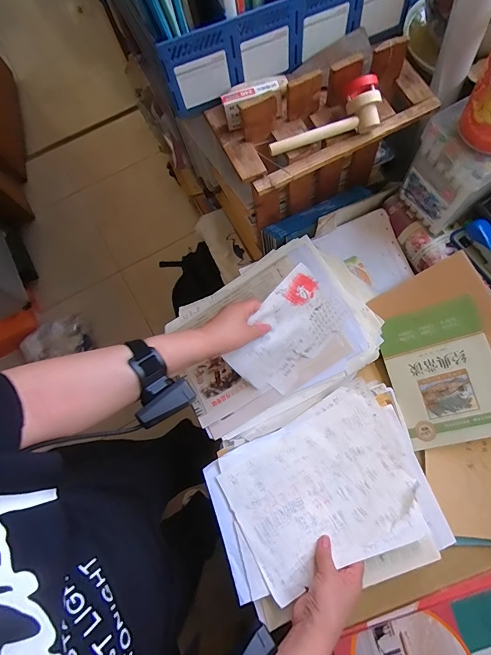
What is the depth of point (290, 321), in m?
0.56
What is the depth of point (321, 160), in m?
0.47
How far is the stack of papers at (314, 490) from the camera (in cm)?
52.1
